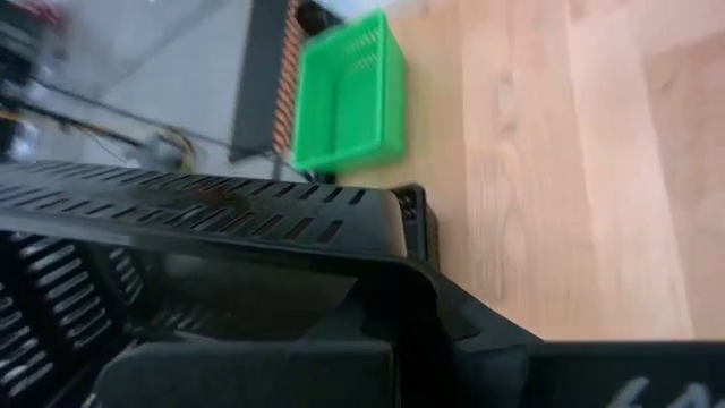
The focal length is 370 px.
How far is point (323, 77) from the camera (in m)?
0.432
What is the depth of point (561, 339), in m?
0.259
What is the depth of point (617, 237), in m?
0.253
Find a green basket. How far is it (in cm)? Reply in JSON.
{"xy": [351, 94], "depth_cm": 43.5}
